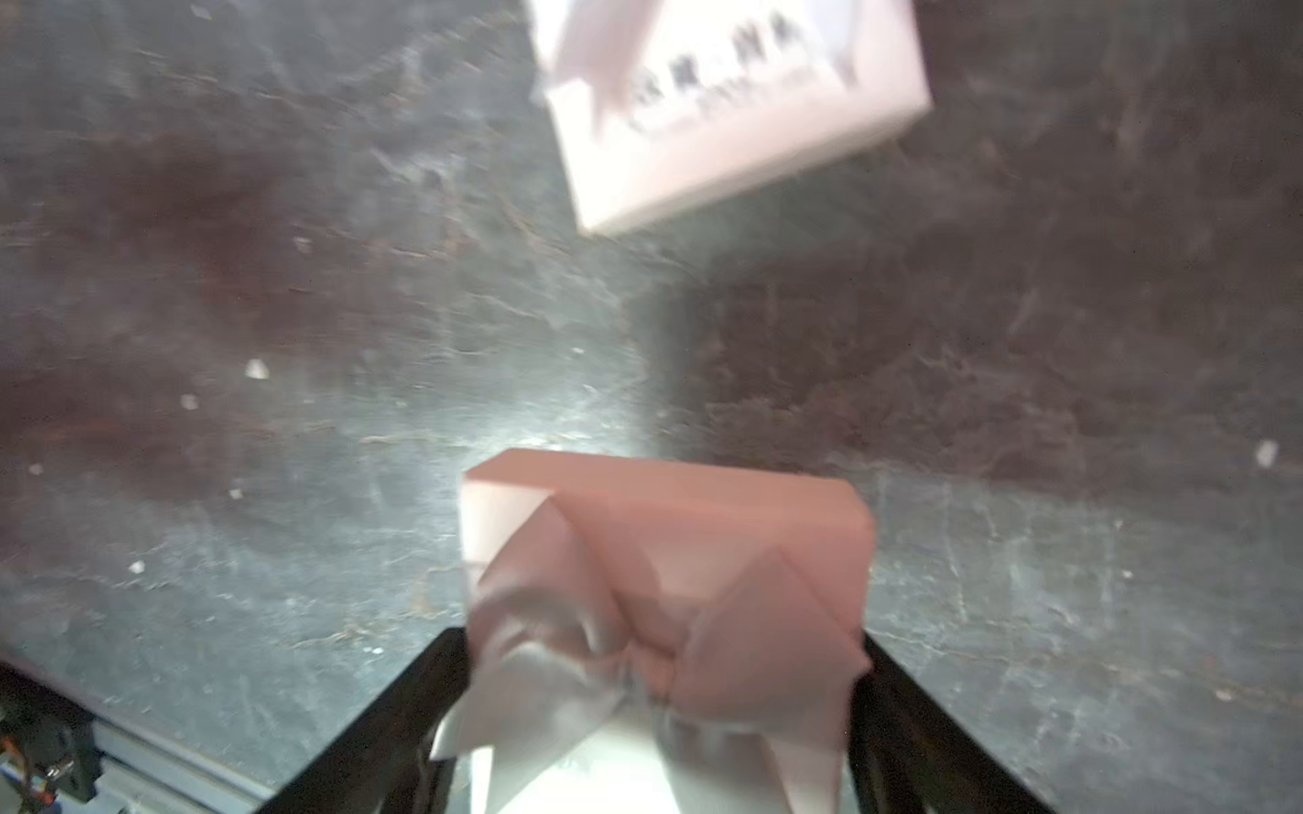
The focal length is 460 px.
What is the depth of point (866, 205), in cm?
12.1
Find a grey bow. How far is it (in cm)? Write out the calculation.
Position in the image: (748, 673)
Opposite edges: (472, 645), (844, 733)
Size in pixels = sqrt((844 - 472)**2 + (733 - 645)**2) = 382 px
Real size ~ 6.6 cm
Depth = focal length * real size / size in pixels = 460 * 6.6 / 382 = 7.9 cm
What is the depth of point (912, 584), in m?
0.140
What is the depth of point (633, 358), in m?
0.147
